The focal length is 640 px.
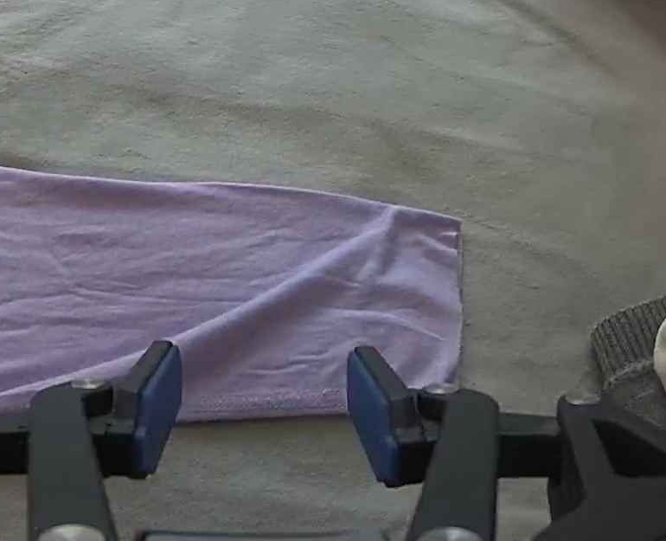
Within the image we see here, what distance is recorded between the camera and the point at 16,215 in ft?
0.76

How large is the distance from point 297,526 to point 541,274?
14.5cm

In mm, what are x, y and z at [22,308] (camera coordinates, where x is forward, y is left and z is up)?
(207, 108, -15)

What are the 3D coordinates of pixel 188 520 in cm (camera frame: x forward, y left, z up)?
(17.7, 4.0, -7.4)

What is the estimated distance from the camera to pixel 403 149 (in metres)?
0.29

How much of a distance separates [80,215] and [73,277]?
0.097ft

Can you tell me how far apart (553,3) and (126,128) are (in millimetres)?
330

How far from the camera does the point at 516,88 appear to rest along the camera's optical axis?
34.1 centimetres

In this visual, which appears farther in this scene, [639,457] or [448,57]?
[448,57]

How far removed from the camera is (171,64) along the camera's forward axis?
30.5cm

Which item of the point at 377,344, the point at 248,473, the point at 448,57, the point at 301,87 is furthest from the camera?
the point at 448,57

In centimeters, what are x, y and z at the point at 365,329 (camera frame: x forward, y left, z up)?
(22.9, -1.2, -2.1)

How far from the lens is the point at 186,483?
0.604 feet

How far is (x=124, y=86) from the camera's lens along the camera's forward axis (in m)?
0.29

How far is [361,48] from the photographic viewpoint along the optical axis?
341 mm

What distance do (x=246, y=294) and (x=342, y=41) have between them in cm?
17.9

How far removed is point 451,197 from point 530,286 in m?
0.05

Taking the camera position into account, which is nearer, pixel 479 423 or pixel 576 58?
pixel 479 423

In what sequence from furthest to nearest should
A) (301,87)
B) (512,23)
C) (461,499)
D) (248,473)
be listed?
(512,23) → (301,87) → (248,473) → (461,499)

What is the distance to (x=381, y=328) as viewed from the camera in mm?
230

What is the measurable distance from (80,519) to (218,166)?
21.9 cm

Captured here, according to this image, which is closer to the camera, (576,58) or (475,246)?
(475,246)

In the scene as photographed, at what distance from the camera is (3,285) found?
0.691 ft
